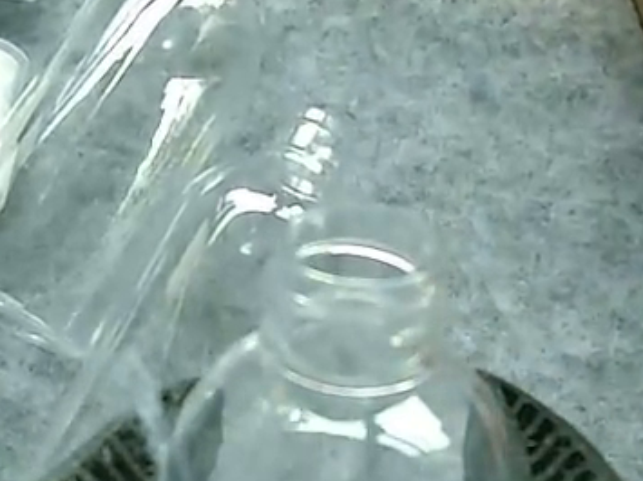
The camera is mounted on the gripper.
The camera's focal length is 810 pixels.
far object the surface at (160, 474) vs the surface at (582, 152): The surface at (582, 152).
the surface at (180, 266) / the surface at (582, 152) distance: 4 inches.
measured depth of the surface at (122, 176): 8 inches.
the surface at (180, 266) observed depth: 8 inches.
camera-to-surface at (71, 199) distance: 8 inches.
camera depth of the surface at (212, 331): 7 inches.
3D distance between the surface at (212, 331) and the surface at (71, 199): 2 inches.
